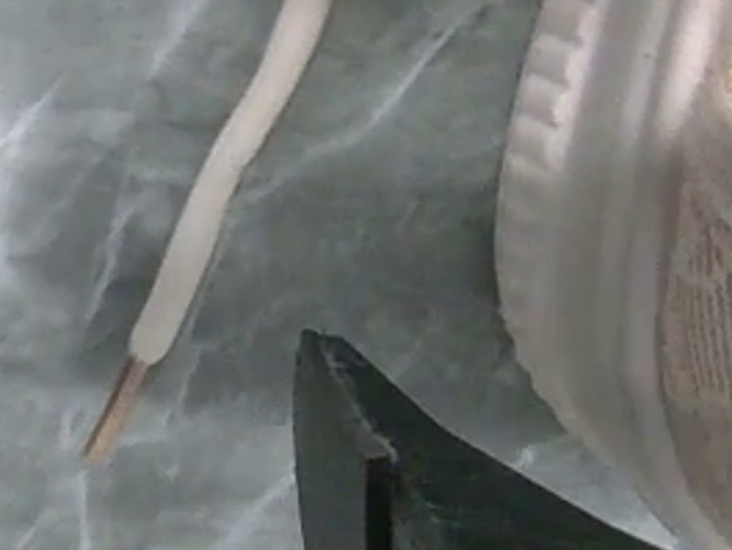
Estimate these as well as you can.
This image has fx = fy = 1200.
[request] i need the depth for the point at (501,189)
A. 33.8 centimetres
B. 16.0 centimetres
[reply] B.
[request] Which of the point at (468,228) or the point at (708,366) is the shorter distance from the camera?
A. the point at (708,366)
B. the point at (468,228)
[reply] A.
[request] From the point at (468,228), how far is the point at (277,512)?
A. 2.5 centimetres
B. 5.3 centimetres
[reply] B.
[request] In three-dimensional space, how far apart are the point at (29,313) and the point at (81,410)?
A. 1.7 centimetres
B. 2.8 centimetres
[reply] A.
[request] Say the depth of the point at (708,169).
A. 54.4 centimetres
B. 11.5 centimetres
C. 118.1 centimetres
D. 25.0 centimetres
[reply] B.
[request] Depth estimate for the point at (277,512), please.
A. 11.9 centimetres
B. 7.6 centimetres
C. 18.5 centimetres
D. 28.9 centimetres
[reply] C.
[request] Camera-to-point at (81,410) range?
A. 17.6 centimetres
B. 9.1 centimetres
[reply] A.
[request] Along the viewing direction, how far away is the point at (29,313)?
A. 16.9 centimetres
B. 35.0 centimetres
[reply] A.
